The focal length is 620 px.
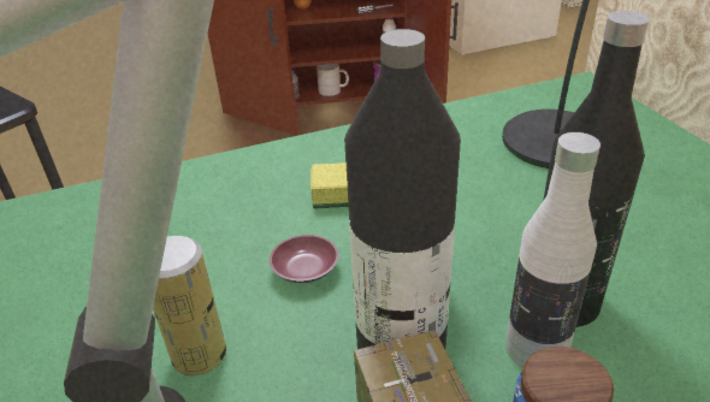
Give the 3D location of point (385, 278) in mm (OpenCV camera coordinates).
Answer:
(25, 63, 501)

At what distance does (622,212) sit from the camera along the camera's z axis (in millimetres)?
535

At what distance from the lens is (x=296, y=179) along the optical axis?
2.776 ft

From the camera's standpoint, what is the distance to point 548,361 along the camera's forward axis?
451 millimetres

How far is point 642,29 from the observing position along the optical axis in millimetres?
457

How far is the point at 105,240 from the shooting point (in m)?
0.383

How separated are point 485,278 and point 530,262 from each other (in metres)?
0.169

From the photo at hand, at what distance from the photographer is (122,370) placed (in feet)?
1.410

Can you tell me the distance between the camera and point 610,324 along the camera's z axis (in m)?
0.614

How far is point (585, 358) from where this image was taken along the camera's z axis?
1.482 ft

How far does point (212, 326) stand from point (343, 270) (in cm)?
18.0

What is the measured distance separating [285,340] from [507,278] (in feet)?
0.815

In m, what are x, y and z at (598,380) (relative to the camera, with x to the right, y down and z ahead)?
(0.174, 0.129, 0.435)

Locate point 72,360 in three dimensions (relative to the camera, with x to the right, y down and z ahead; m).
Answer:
(-0.194, 0.110, 0.430)

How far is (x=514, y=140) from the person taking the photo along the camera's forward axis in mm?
872
